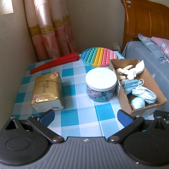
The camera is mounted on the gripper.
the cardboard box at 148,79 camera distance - 302 mm
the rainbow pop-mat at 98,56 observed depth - 500 mm
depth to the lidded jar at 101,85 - 274 mm
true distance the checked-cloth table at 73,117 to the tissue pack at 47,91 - 116 mm
